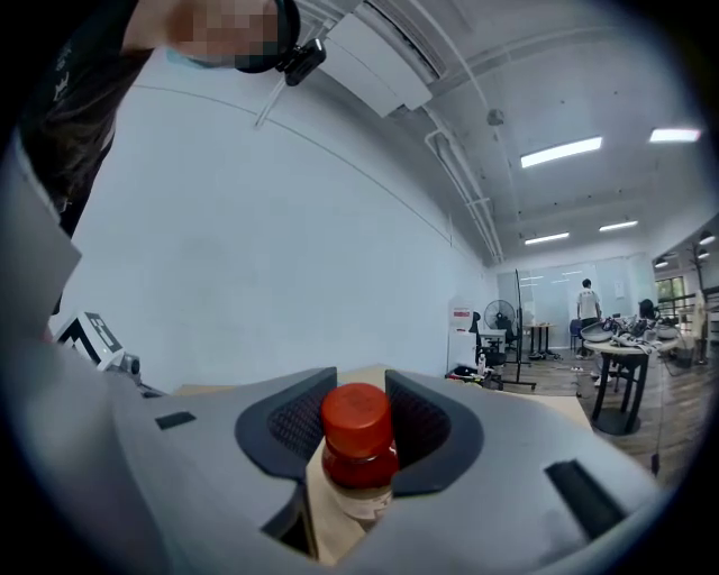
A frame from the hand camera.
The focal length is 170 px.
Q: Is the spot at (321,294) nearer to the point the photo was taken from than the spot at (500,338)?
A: yes
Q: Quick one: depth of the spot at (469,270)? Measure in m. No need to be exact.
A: approximately 3.1 meters
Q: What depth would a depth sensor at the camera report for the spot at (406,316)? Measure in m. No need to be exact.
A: approximately 1.4 meters
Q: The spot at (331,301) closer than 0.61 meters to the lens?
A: no
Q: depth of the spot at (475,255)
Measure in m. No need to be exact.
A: approximately 3.8 meters
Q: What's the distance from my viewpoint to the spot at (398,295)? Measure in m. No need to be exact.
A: approximately 1.3 meters
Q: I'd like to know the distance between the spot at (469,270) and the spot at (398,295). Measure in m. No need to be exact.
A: approximately 2.6 meters
